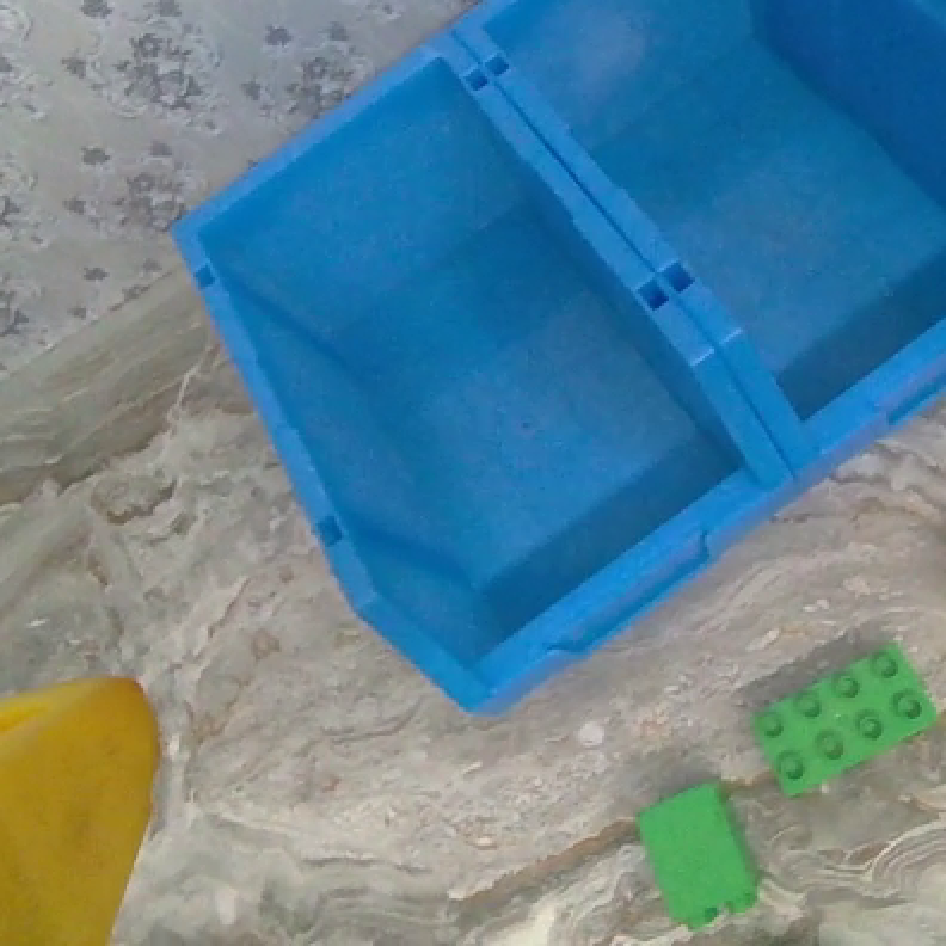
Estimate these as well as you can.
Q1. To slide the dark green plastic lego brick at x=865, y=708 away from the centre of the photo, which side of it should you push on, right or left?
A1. left

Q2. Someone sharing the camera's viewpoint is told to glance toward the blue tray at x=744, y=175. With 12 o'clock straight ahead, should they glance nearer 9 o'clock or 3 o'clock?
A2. 3 o'clock

